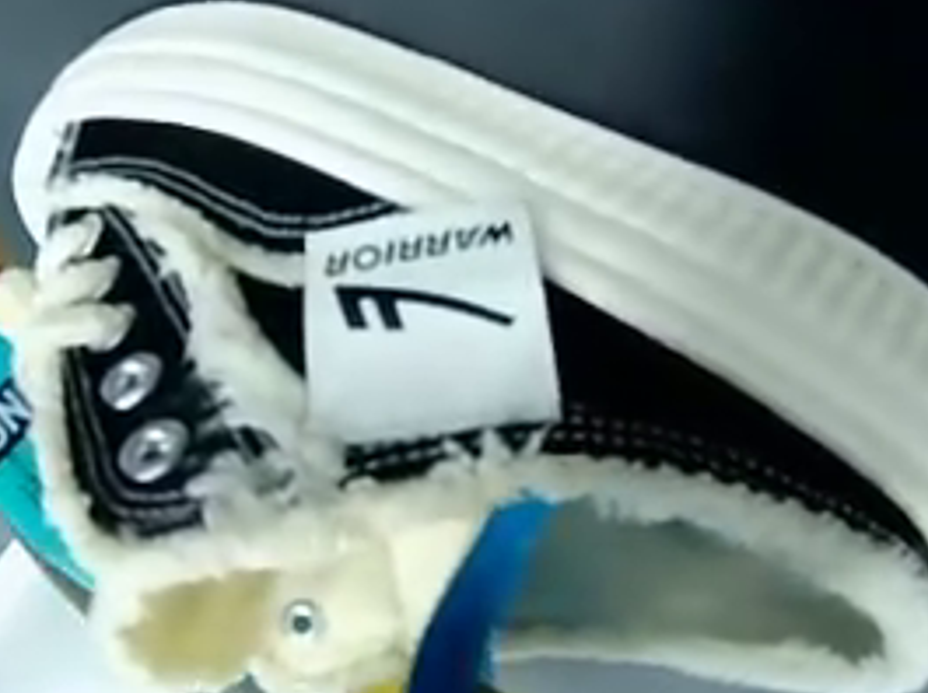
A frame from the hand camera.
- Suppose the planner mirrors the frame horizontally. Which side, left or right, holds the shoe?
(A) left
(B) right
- (A)
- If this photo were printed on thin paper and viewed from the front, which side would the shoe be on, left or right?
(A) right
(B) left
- (A)
